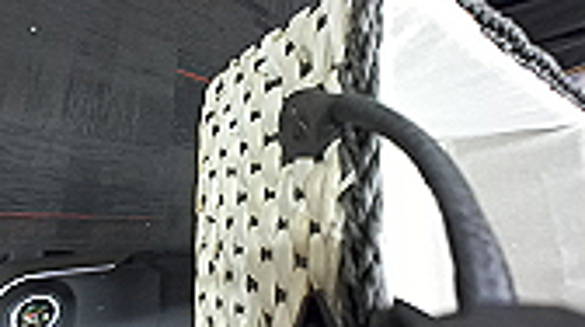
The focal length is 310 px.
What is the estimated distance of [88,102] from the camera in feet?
2.544

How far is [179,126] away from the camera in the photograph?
92.2cm

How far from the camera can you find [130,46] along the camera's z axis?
861 mm

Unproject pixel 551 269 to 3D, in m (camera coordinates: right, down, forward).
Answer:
(0.364, 0.135, 0.428)

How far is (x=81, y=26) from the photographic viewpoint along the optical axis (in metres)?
0.790

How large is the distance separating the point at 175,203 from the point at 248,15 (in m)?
0.748

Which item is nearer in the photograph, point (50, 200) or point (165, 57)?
point (50, 200)

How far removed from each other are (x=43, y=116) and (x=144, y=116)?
22.3 cm

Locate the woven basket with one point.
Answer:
(269, 217)

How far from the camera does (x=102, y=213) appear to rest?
76.0cm

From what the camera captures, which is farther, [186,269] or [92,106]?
[92,106]

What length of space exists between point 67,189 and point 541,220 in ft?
3.011

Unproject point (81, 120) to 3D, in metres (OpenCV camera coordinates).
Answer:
(-0.505, -0.128, 0.760)

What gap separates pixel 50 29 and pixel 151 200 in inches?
18.69

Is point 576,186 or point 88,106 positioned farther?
point 88,106

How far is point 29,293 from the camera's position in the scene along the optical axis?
44.7cm

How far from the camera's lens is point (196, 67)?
0.987 meters

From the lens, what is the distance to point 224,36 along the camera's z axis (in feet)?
3.523
